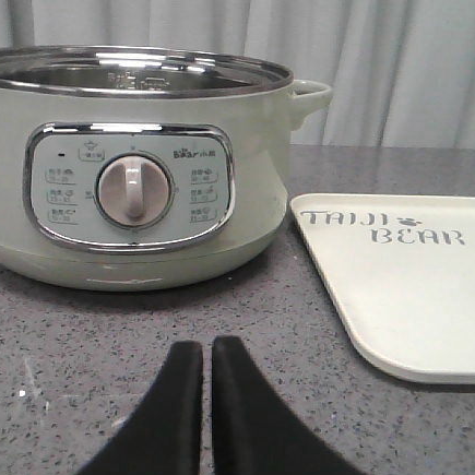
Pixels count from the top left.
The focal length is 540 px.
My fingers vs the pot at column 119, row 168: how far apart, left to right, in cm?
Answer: 4.2 centimeters left.
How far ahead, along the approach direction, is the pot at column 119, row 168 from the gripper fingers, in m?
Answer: 0.184 meters.
